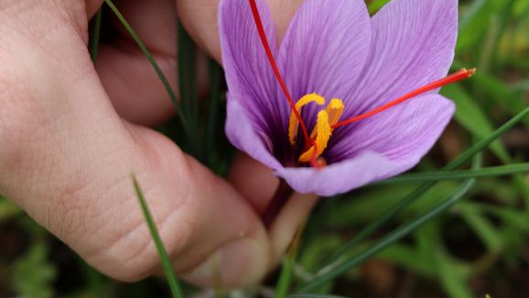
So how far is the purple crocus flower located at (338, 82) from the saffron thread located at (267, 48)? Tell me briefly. 21 mm
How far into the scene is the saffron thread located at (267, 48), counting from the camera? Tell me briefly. Approximately 178 mm.
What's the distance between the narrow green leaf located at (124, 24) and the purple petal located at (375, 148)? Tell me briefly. Best guess: 46 mm.
